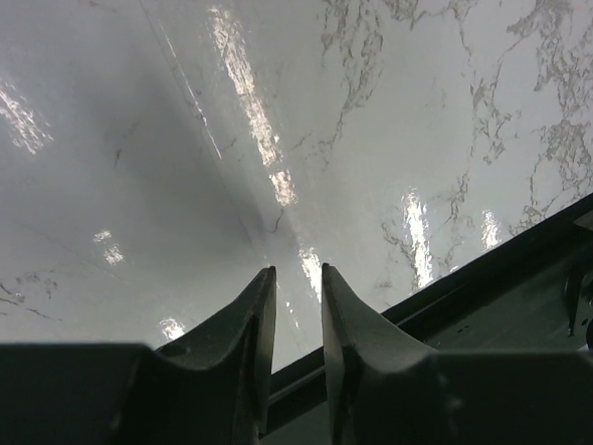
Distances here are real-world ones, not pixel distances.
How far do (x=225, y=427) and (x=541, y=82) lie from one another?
19.1 centimetres

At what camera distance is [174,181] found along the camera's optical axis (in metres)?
0.131

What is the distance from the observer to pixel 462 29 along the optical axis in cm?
14.8

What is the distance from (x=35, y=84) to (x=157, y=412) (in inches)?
3.96

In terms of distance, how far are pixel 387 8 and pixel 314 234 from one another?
8.7 cm

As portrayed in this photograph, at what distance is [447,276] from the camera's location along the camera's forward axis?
21.6cm

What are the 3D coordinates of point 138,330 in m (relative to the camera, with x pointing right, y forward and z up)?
(-0.061, 0.152, -0.042)

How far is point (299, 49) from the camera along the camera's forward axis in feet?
0.421

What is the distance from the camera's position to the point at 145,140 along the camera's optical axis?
0.122 m

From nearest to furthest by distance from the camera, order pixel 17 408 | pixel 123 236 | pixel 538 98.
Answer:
1. pixel 17 408
2. pixel 123 236
3. pixel 538 98

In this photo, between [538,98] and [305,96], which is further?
[538,98]

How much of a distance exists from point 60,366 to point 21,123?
0.333ft

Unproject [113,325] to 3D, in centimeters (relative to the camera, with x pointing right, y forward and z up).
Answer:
(-6.8, 14.6, -3.9)

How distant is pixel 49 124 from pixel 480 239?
197mm

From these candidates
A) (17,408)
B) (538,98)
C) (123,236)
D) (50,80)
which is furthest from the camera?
(538,98)

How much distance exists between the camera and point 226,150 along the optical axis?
0.439ft

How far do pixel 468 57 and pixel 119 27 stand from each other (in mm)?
126

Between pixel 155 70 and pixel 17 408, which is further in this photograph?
pixel 155 70

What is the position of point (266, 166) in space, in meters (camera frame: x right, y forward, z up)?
(-0.011, 0.142, 0.020)

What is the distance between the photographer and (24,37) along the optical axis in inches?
3.96

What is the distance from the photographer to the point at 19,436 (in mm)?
30

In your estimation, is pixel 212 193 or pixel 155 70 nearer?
pixel 155 70

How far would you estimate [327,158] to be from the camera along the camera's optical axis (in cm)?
15.0
